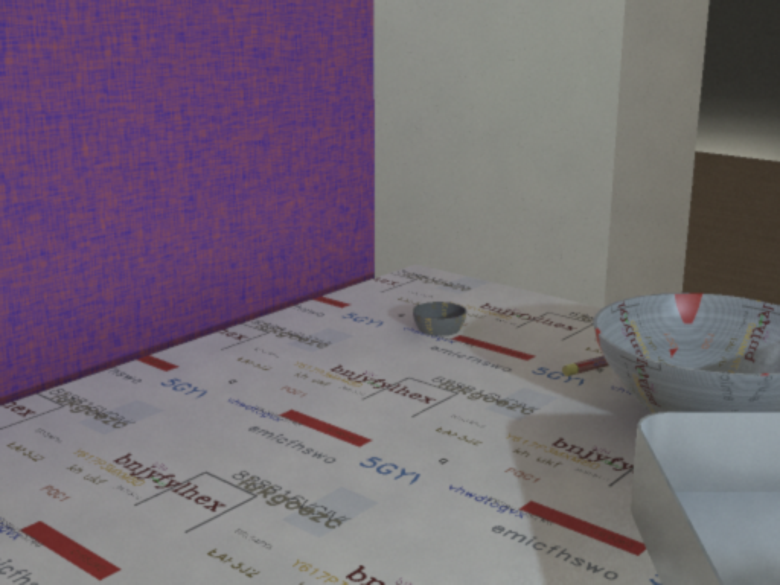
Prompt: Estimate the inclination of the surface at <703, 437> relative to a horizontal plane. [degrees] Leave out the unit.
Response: 90

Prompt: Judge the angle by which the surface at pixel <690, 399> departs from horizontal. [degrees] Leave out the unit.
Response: 57

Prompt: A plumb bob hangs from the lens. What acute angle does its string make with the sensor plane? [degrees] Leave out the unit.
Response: 18

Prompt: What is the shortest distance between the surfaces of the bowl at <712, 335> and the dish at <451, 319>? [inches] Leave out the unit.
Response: 7

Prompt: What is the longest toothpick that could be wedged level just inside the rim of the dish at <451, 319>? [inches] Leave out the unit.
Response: 2

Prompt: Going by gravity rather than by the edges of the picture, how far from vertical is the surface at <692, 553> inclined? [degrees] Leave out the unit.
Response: 1

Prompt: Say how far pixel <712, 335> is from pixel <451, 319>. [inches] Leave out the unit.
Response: 9

